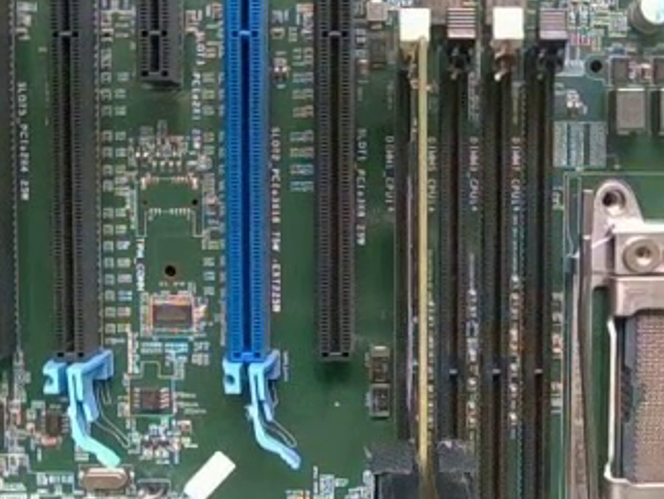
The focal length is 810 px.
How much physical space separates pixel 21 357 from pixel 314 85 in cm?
9.7

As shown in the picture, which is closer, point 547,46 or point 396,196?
point 547,46

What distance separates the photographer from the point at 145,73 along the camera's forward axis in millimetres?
186

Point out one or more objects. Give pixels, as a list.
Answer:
- ram (421, 256)

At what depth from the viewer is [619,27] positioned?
18.9 cm

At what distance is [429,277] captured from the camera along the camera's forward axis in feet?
0.632

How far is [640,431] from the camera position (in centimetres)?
19.5

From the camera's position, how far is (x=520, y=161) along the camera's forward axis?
19.1 cm

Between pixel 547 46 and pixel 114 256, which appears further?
pixel 114 256

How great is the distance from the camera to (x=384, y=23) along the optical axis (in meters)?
0.191

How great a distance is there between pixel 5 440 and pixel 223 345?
0.058 metres

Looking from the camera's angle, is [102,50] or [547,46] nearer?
[547,46]

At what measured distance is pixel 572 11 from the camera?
0.189m

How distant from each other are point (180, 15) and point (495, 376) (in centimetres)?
11.4

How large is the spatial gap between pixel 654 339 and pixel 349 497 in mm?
84

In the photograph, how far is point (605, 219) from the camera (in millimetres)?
192

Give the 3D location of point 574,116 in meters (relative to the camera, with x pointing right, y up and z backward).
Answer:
(0.058, 0.032, -0.191)

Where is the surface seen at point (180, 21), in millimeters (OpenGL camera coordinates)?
(-35, 53, -188)
